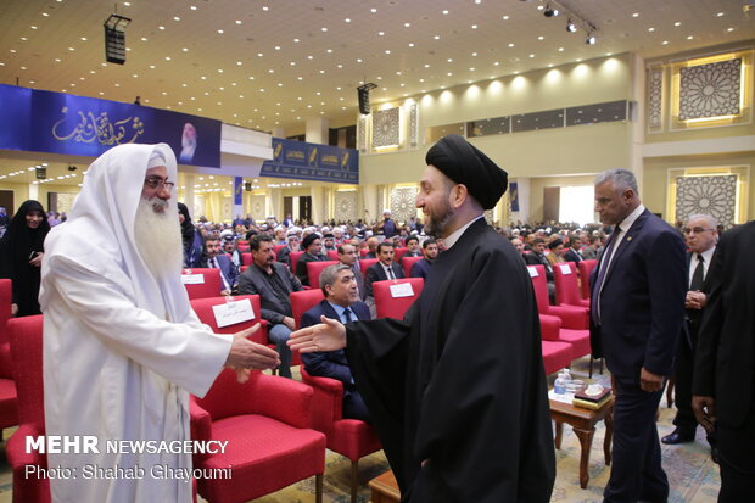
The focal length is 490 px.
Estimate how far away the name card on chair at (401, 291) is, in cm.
400.0
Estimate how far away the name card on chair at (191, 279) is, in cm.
443.4
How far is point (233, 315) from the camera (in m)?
3.154
